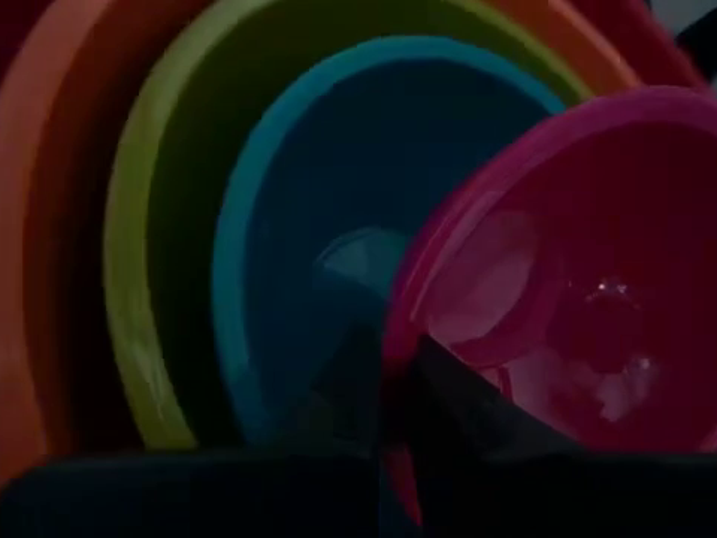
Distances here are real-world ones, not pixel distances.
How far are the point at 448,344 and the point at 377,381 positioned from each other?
6.3 cm

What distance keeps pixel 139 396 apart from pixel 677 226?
5.45 inches

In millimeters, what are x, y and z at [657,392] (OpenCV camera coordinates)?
(87, 36, 138)

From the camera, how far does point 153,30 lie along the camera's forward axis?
0.102m

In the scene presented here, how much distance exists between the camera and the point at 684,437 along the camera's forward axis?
0.428ft

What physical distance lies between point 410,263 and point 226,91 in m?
0.058

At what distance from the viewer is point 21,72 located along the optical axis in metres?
0.083

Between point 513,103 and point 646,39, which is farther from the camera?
point 646,39

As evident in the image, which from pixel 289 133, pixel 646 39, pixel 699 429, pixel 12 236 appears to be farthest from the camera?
pixel 646 39

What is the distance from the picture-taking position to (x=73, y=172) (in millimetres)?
89

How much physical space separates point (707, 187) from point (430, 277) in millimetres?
82

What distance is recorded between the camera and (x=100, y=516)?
0.118 ft

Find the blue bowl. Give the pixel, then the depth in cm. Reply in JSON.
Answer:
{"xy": [312, 209], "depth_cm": 14.0}

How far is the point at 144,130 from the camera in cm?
9.1

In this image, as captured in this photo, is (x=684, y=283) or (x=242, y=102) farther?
(x=684, y=283)

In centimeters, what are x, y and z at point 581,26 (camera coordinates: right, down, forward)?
(7.3, -7.9, 15.7)

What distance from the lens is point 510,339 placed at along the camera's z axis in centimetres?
14.8

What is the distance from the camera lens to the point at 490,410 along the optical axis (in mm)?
69
